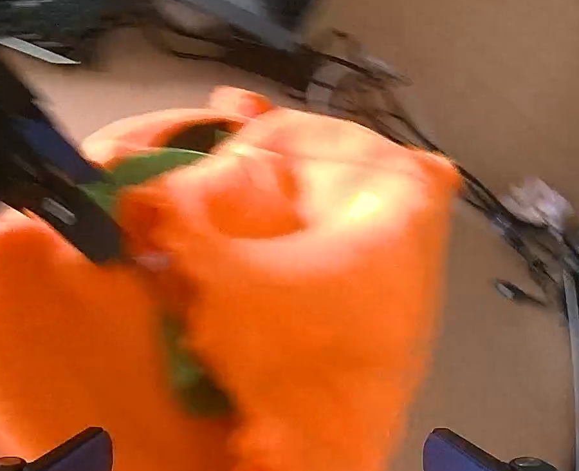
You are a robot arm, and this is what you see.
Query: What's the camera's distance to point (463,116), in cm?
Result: Approximately 53.8 centimeters.
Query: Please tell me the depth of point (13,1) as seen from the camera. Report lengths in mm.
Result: Approximately 411 millimeters.
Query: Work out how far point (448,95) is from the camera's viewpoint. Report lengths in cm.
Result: Approximately 53.4 centimeters.
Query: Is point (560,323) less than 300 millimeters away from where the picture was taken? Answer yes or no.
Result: No.
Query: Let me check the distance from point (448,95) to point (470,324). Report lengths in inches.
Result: Approximately 12.0 inches.
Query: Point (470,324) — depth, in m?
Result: Approximately 0.347 meters.
